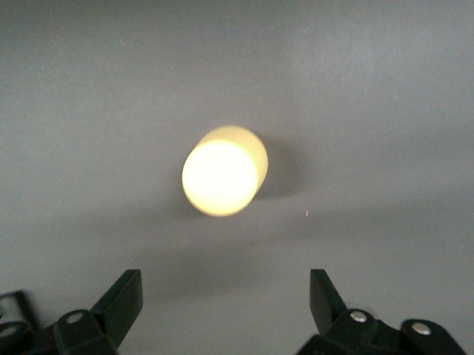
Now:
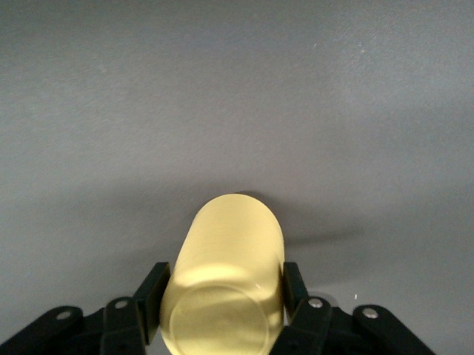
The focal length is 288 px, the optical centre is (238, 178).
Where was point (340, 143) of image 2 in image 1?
[290, 96]
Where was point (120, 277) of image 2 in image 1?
[130, 201]
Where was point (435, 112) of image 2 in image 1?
[356, 75]
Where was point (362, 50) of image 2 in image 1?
[304, 30]
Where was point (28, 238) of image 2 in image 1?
[61, 170]
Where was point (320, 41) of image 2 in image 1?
[274, 24]
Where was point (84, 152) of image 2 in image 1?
[106, 103]
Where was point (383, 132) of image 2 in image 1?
[320, 88]
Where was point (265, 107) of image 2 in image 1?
[237, 70]
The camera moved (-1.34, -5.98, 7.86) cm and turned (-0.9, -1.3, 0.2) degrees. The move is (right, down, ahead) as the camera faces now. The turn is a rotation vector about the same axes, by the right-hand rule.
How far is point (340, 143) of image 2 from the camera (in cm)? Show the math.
Match in image 1: (290, 96)
Lens distortion: small
Without the rotation = (290, 96) rotated by (0.9, 1.3, -0.2) degrees = (297, 91)
Shift in y = 91 - 143 = -52 px
Pixels from centre = 91 - 178 = -87 px
Depth = (focal length * move down - pixels from centre * move ahead) / shift = (288 * (-5.98) - (-87) * 7.86) / (-52) = (-1722.24 - (-683.82)) / (-52) = -1038.42 / (-52) = 20.0 cm
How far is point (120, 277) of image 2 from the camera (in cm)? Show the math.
Match in image 1: (130, 201)
Lens distortion: small
Without the rotation = (130, 201) rotated by (0.9, 1.3, -0.2) degrees = (138, 197)
Shift in y = 197 - 277 = -80 px
Pixels from centre = 197 - 178 = 19 px
Depth = (focal length * move down - pixels from centre * move ahead) / shift = (288 * (-5.98) - 19 * 7.86) / (-80) = (-1722.24 - 149.34) / (-80) = -1871.58 / (-80) = 23.4 cm
